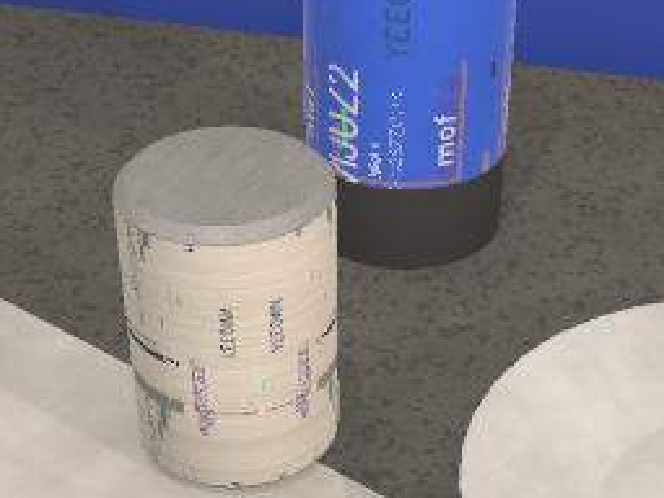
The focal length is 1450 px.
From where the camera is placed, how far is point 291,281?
47.2 cm

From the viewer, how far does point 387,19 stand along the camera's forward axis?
0.57 meters

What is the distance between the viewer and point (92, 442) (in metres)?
0.54

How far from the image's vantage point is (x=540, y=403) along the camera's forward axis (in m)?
0.53

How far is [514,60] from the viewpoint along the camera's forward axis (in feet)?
2.64

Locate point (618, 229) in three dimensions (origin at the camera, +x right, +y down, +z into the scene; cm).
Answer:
(13.0, -0.9, 66.1)

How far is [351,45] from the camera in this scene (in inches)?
23.09

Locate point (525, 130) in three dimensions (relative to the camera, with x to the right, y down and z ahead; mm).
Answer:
(97, -59, 741)

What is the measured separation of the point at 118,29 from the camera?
0.85m

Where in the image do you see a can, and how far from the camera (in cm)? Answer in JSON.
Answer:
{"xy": [232, 302], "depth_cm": 46.7}

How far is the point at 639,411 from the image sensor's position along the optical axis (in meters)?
0.54
